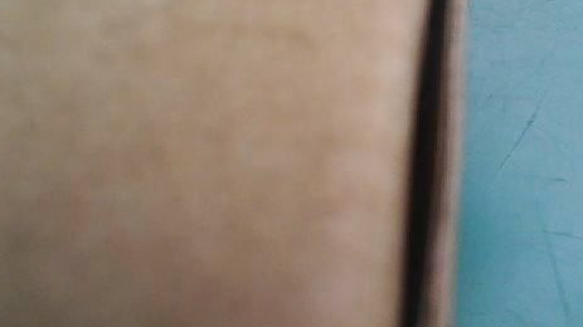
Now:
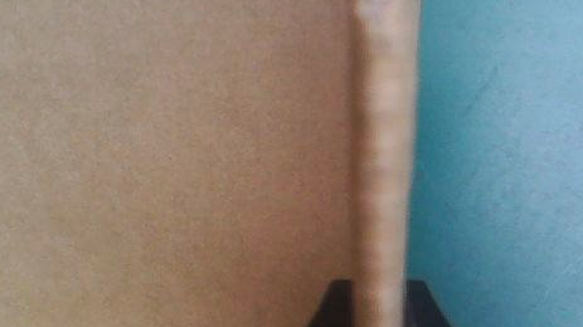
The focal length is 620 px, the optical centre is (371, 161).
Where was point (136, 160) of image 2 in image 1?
out of view
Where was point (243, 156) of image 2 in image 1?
out of view
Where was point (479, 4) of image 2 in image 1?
out of view
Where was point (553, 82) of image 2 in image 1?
out of view
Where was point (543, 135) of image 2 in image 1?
out of view
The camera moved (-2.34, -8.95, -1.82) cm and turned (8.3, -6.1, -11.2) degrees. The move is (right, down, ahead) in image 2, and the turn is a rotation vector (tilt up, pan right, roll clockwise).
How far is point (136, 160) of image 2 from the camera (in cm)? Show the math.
In image 1: out of view, so can't triangulate
Depth ~ 19.6 cm
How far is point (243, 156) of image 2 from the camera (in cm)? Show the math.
In image 1: out of view, so can't triangulate
Depth ~ 19.3 cm
